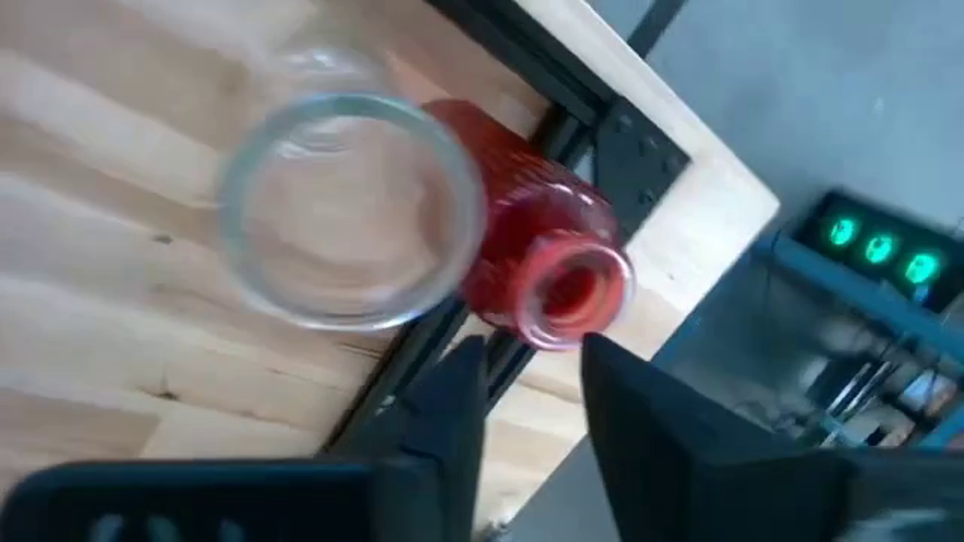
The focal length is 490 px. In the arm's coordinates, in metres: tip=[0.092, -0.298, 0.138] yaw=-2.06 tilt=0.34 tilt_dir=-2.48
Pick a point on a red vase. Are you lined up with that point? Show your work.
Red vase: pixel (561, 286)
Spot straight below the gripper: (504, 302)
Error right in the image ~ 0.017 m
Error up in the image ~ -0.001 m
Image right, in the arm's axes = (cos(yaw), sin(yaw)) = (cos(-2.06), sin(-2.06)) = (-0.470, -0.883)
Image up, in the arm's axes = (-sin(yaw), cos(yaw)) = (0.883, -0.470)
Move = error right * image right + error up * image up = 0.017 * (-0.470, -0.883) + (-0.001) * (0.883, -0.470) = (-0.009, -0.015) m
New position = tip + move = (0.092, -0.298) + (-0.009, -0.015) = (0.083, -0.313) m
Distance to move = sqrt((-0.009)**2 + (-0.015)**2) = 0.017 m
Lined up (within 0.02 m)? 0.017 < 0.02, so yes
